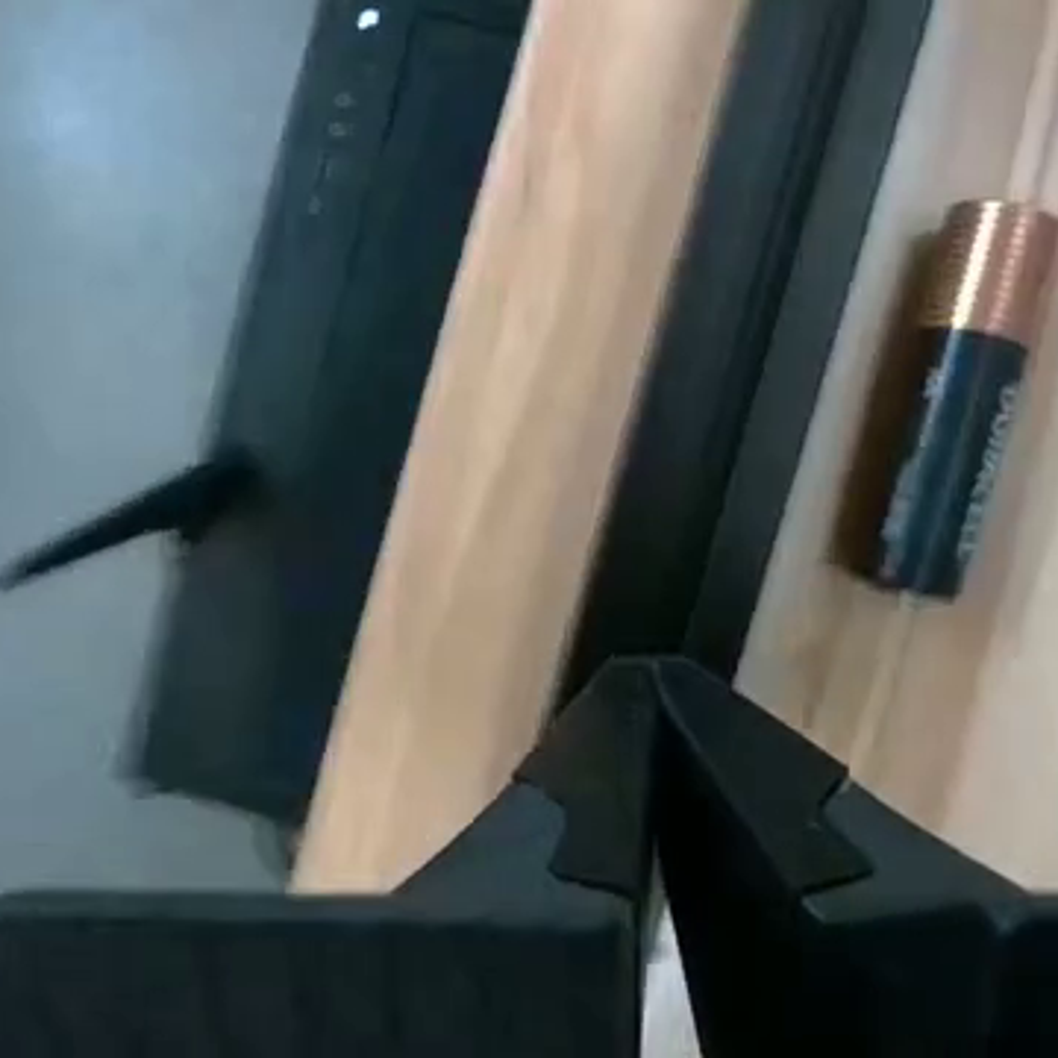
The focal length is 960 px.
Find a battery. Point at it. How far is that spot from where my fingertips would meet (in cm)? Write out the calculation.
Where the fingertips would meet: pixel (661, 703), depth ≈ 11.0 cm
Battery: pixel (994, 248), depth ≈ 11.5 cm
Forward = object depth - fingertip depth = 11.5 - 11.0 = 0.5 cm
Right of the fingertips ≈ 4.1 cm
Down from the fingertips ≈ -5.4 cm
Total distance = √(forward² + right² + down²) = √(0.5² + 4.1² + (-5.4)²) = 6.8 cm
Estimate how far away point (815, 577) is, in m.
0.125
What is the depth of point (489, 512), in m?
0.114
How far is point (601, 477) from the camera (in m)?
0.109
